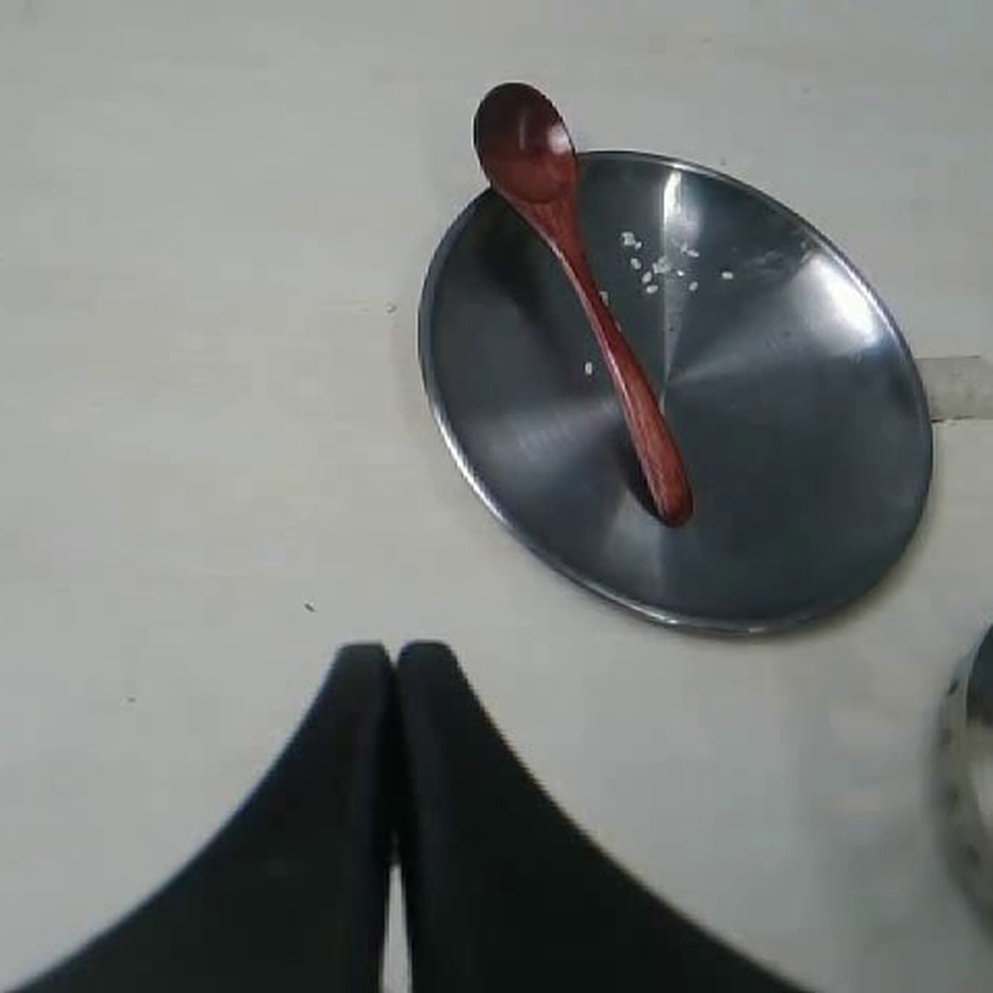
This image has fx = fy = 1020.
Q: lateral offset of the spoon from the end effector's fingertips.
A) left by 78 millimetres B) right by 78 millimetres
B) right by 78 millimetres
How far do the fingertips need to slide left or right to match up with the plate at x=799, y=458?
A) left by 154 millimetres B) right by 154 millimetres
B) right by 154 millimetres
Still short of the spoon after the jaws advance 500 millimetres straight ahead?
A) No B) Yes
A) No
How far must you still advance to be level with the plate?
A) 89 millimetres B) 126 millimetres C) 179 millimetres D) 254 millimetres
D) 254 millimetres
